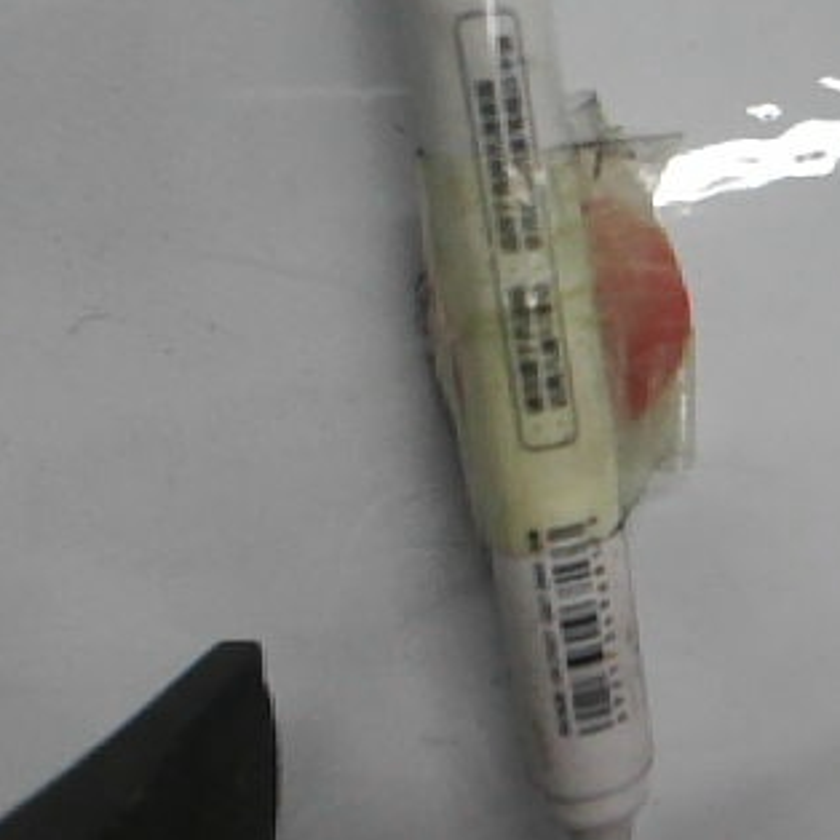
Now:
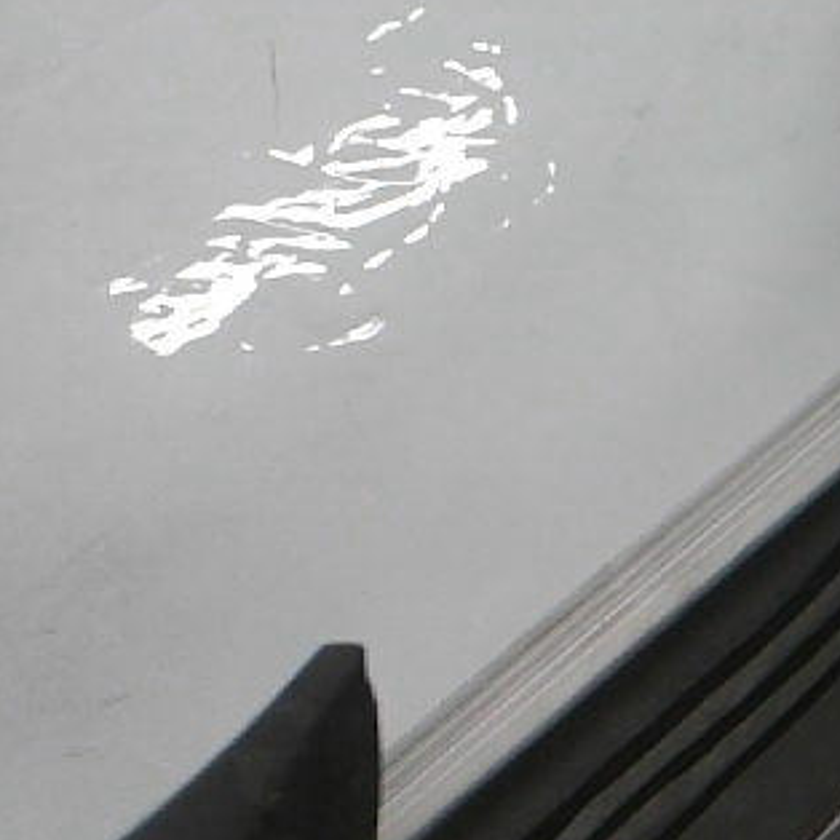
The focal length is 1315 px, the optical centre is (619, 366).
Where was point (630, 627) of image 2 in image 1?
out of view
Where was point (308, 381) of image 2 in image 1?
out of view
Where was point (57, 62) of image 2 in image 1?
out of view
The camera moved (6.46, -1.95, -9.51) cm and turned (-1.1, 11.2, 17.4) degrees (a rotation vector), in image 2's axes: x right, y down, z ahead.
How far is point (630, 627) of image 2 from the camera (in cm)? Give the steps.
Match in image 1: out of view, so can't triangulate
Depth by eye: about 29.5 cm
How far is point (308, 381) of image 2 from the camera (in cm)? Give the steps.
Match in image 1: out of view, so can't triangulate
Depth by eye: about 26.3 cm
